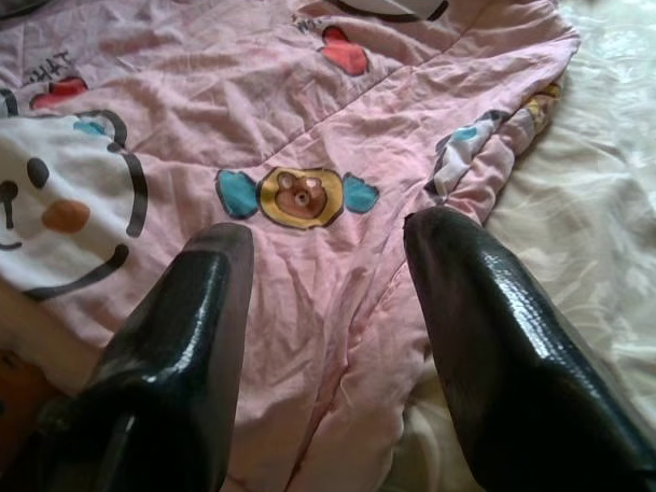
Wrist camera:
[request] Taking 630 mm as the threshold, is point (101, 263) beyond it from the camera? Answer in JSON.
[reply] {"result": false}
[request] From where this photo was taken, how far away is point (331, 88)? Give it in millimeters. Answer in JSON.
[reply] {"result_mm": 432}
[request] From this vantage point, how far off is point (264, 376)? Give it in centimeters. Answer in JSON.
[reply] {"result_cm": 27.8}
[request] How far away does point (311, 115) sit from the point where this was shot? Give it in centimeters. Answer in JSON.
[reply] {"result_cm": 41.1}
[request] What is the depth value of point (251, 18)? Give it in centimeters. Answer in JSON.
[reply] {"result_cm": 57.9}
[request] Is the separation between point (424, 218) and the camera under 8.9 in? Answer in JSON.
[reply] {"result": true}
